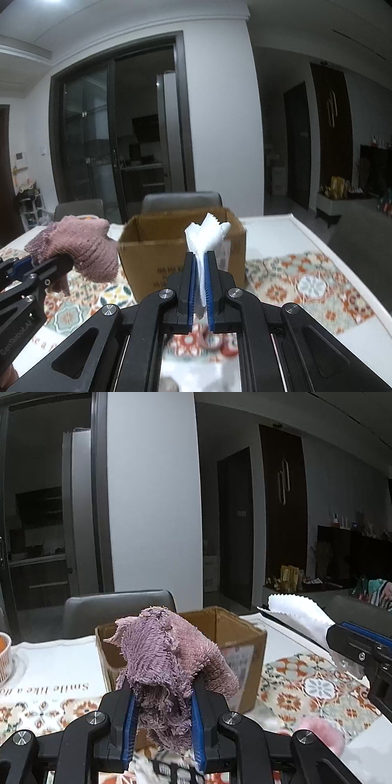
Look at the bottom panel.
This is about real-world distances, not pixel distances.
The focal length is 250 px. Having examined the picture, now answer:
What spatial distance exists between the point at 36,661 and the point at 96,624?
0.235m

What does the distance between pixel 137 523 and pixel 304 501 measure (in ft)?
7.363

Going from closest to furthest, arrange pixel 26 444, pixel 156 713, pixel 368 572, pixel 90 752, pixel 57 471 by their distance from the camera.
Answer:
pixel 90 752 < pixel 156 713 < pixel 26 444 < pixel 57 471 < pixel 368 572

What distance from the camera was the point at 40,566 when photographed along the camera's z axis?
112.40 inches

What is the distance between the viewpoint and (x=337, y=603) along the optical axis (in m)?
0.664

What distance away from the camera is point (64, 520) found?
4.875 feet

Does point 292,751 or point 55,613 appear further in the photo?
point 55,613

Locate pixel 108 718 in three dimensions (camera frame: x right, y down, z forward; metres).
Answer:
(-0.029, 0.044, 0.071)

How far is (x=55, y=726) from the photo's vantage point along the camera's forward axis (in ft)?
1.036

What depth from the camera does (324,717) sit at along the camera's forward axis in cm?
35.2

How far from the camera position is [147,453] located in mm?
1350

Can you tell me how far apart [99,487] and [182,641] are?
57.45 inches

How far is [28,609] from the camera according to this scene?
285.4 centimetres

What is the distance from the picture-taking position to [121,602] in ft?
2.454

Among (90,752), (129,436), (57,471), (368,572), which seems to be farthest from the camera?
(368,572)

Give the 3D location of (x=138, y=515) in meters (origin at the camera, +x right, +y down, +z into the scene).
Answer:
(-0.338, -0.446, 1.419)

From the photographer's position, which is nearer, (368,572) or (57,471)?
(57,471)

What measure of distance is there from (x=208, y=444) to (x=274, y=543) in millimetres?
1895

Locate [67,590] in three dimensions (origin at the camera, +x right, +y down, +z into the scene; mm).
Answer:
(-1729, 9, 3014)

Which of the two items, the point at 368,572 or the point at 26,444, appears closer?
the point at 26,444

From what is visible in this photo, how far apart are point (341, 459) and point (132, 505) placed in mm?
3321

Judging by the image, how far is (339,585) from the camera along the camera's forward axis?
2794mm

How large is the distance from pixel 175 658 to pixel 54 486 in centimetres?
364.1
